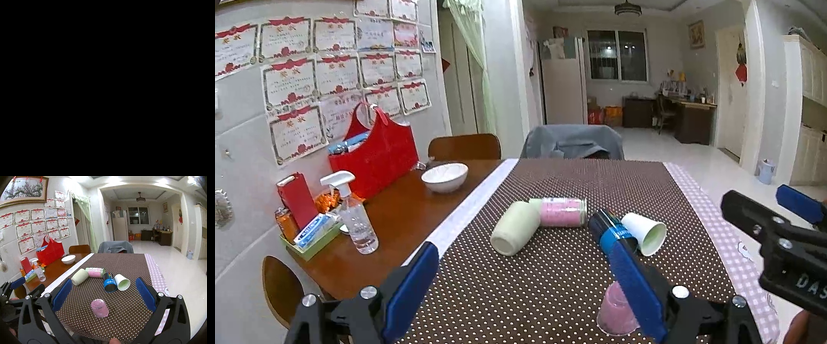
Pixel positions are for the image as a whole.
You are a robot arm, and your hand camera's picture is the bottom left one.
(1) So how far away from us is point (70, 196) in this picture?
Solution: Approximately 4.4 ft.
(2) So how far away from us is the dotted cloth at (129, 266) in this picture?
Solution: Approximately 2.0 ft.
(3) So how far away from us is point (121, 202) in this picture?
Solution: Approximately 13.3 ft.
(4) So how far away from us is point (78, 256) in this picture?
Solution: Approximately 3.3 ft.
